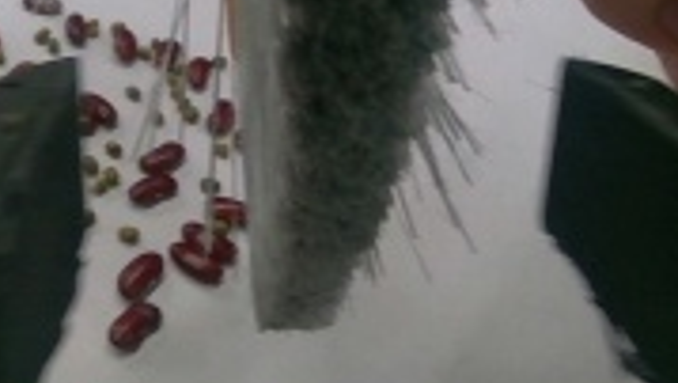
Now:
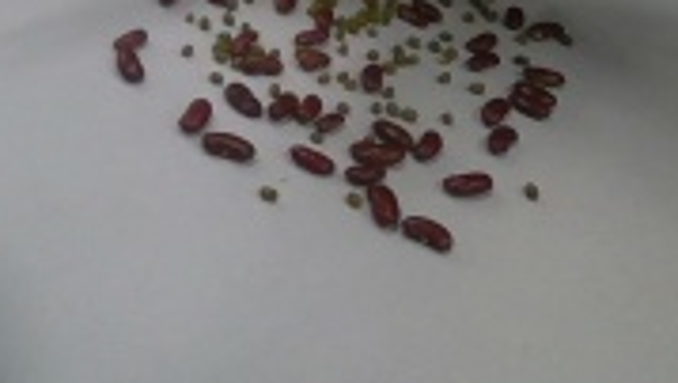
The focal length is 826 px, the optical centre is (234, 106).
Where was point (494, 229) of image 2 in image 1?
out of view
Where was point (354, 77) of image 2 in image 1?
out of view
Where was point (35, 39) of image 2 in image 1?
out of view
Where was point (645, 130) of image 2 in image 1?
[349, 297]
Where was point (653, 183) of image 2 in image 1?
out of view
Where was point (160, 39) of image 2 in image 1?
out of view
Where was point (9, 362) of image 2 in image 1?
out of view
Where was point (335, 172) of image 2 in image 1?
out of view
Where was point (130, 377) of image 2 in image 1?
out of view
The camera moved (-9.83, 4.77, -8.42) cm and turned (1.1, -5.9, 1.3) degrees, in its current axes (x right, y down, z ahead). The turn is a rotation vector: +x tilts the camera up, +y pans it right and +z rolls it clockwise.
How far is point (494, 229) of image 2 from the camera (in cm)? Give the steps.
In image 1: out of view, so can't triangulate
Estimated depth ~ 26.0 cm
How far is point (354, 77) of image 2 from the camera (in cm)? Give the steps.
In image 1: out of view, so can't triangulate
Estimated depth ~ 31.1 cm
